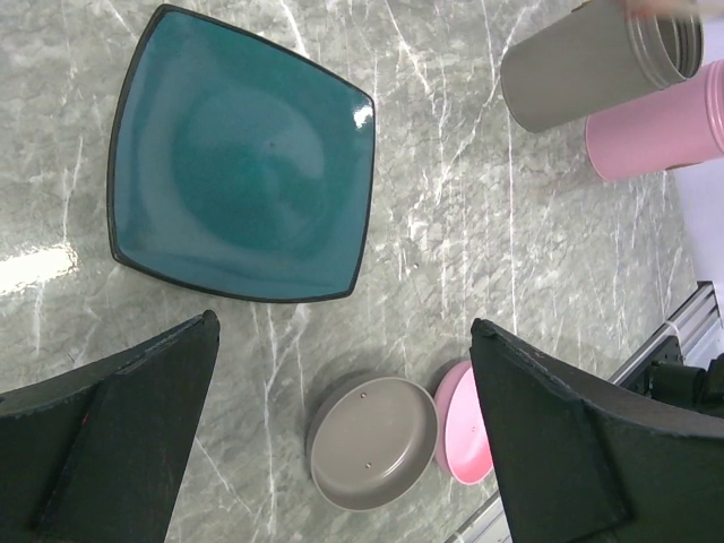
### do i go right to grab the teal plate at (242, 153)?
no

### From where this photo was taken, how far away is the teal plate at (242, 153)? I need it in m.
0.31 meters

